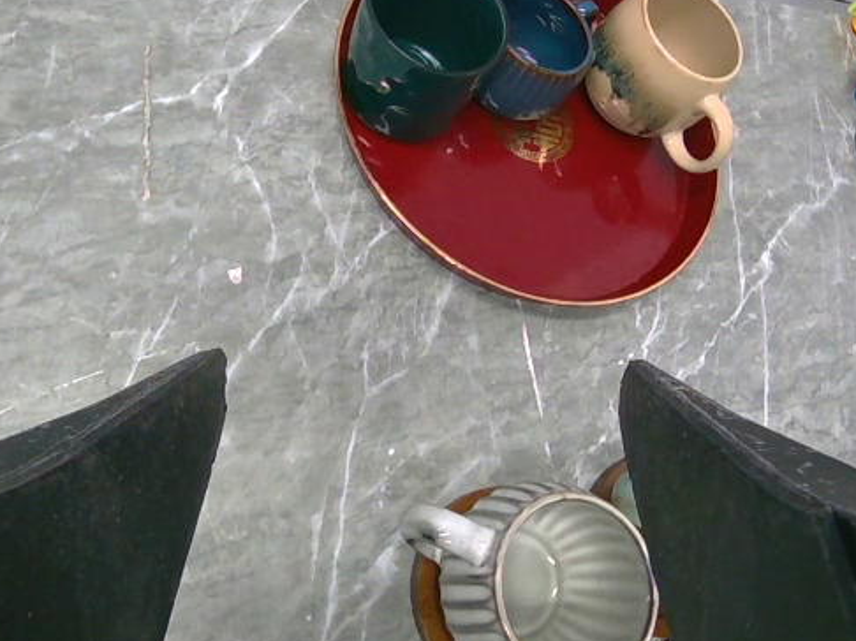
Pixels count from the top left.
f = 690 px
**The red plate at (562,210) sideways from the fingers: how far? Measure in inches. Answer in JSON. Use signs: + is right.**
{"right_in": 3.3}

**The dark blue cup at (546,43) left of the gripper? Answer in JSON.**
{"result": false}

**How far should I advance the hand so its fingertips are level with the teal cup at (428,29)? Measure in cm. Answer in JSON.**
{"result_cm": 34.0}

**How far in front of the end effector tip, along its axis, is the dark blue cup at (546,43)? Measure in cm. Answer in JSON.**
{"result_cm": 37.2}

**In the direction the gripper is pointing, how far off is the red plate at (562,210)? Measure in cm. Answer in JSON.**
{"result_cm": 27.5}

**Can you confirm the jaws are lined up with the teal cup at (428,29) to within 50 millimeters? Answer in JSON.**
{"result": false}

